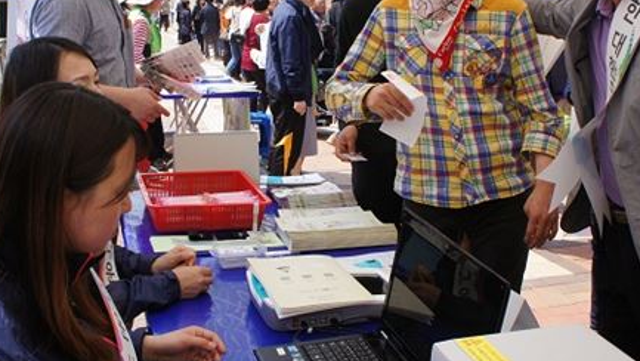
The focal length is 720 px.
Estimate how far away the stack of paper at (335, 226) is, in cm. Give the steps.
Opposite edges: (278, 230), (394, 227)
True size: about 34.5 cm
Apparent size = sqrt((394 - 278)^2 + (230 - 227)^2) = 116 px
Depth = focal length * true size / apparent size = 720 * 34.5 / 116 = 214.1 cm
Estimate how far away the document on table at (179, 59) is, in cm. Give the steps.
Opposite edges: (147, 61), (203, 61)
True size: about 24.5 cm
Apparent size = 203 - 147 = 56 px
Depth = focal length * true size / apparent size = 720 * 24.5 / 56 = 315.0 cm
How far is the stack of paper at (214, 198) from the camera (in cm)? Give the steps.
Opposite edges: (157, 200), (257, 197)
True size: about 32.8 cm
Apparent size = sqrt((257 - 157)^2 + (200 - 197)^2) = 100 px
Depth = focal length * true size / apparent size = 720 * 32.8 / 100 = 236.2 cm
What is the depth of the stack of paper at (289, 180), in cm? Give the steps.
Opposite edges: (260, 182), (325, 178)
True size: about 26.5 cm
Apparent size = sqrt((325 - 260)^2 + (182 - 178)^2) = 65 px
Depth = focal length * true size / apparent size = 720 * 26.5 / 65 = 293.5 cm
